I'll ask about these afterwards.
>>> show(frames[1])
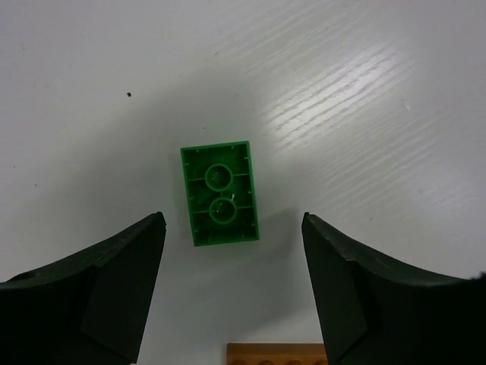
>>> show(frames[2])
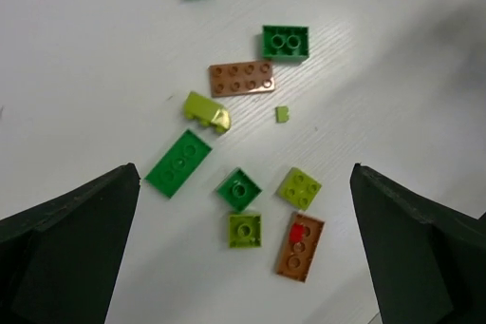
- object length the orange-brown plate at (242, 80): 63 millimeters
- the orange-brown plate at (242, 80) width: 31 millimeters
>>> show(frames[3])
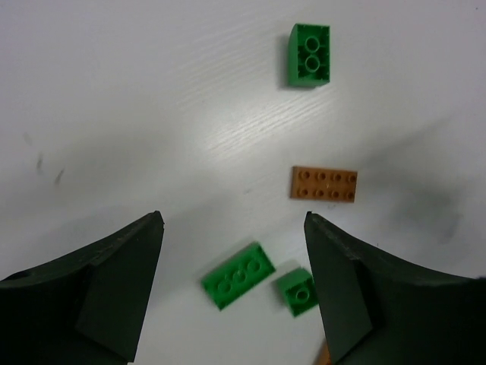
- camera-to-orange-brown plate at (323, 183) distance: 279 millimeters
